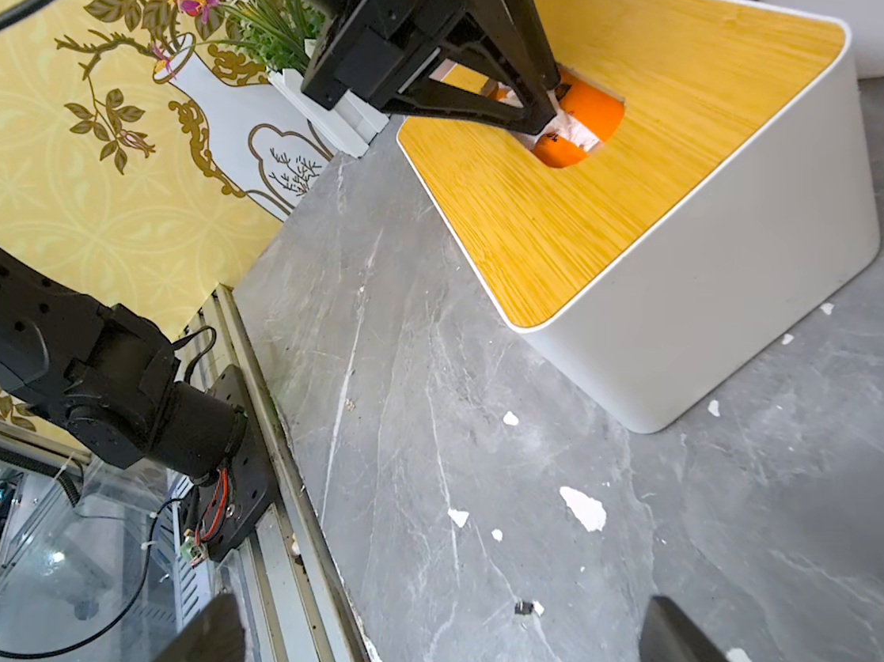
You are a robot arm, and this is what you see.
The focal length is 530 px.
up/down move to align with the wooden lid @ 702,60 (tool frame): 8 centimetres up
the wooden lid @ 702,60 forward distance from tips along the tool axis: 14 centimetres
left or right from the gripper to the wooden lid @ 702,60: right
